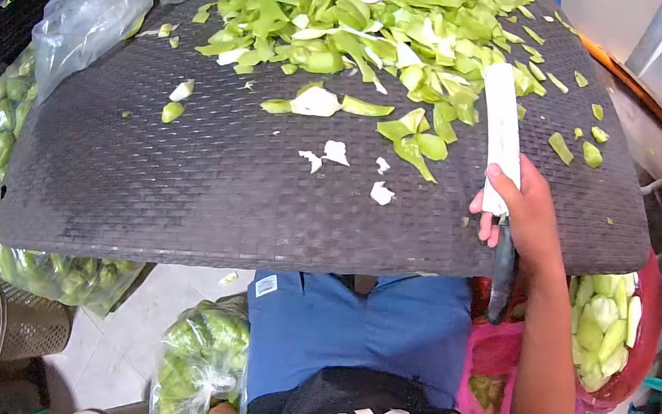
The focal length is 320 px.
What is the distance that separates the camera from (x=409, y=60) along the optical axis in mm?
413

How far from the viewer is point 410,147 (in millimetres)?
385

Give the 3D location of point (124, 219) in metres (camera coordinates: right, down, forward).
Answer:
(-0.262, 0.011, 0.351)

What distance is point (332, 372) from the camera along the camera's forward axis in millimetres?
427

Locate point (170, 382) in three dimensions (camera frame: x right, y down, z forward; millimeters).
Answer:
(-317, 347, 516)

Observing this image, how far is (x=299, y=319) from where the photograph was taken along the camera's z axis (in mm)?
495

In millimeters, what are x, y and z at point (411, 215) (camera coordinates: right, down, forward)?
(91, 9, 356)

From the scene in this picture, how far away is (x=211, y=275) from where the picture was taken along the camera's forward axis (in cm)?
100.6

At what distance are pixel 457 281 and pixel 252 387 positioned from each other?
41.3 cm

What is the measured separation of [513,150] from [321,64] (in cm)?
26.6

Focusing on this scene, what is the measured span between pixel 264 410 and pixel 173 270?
71.7cm

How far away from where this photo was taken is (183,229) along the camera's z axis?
0.348 m

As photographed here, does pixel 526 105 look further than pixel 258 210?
Yes

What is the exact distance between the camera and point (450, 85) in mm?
414

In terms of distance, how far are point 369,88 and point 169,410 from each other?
690 mm

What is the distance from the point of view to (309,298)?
509 millimetres

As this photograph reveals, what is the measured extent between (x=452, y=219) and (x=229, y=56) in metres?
0.385

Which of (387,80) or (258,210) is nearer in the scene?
(258,210)

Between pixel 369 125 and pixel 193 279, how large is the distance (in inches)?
33.55

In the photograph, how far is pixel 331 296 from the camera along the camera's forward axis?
50.5 cm

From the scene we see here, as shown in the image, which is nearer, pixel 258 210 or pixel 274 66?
pixel 258 210
